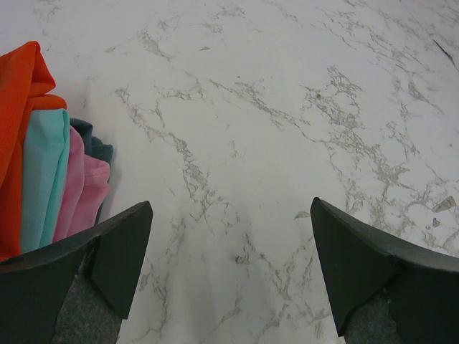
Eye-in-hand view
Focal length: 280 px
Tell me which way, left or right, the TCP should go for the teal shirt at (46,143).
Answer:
left
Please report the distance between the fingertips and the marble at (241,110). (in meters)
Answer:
0.160m
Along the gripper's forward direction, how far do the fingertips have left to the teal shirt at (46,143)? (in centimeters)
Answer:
4.7cm
